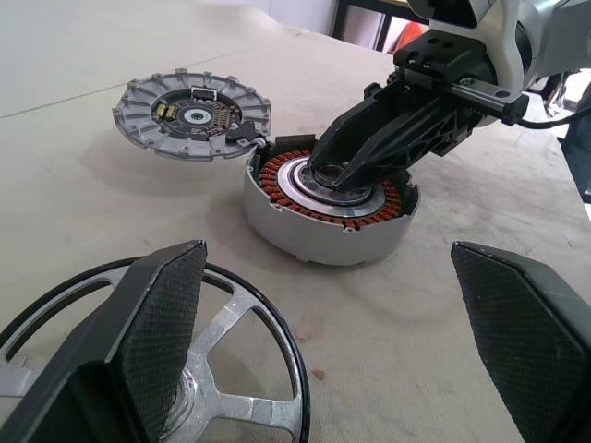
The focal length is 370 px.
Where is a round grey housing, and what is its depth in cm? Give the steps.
Position in the image: (187, 115)
Edge pixels: (116, 106), (270, 124)
Apparent size = √((270 - 116)² + (124 - 106)²) = 155 px
Physical size ≈ 8.2 cm
Distance from the camera = focal length · physical size / apparent size = 370 · 8.2 / 155 = 19.6 cm
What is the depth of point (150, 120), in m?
0.190
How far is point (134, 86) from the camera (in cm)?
20.3
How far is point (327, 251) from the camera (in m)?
0.157
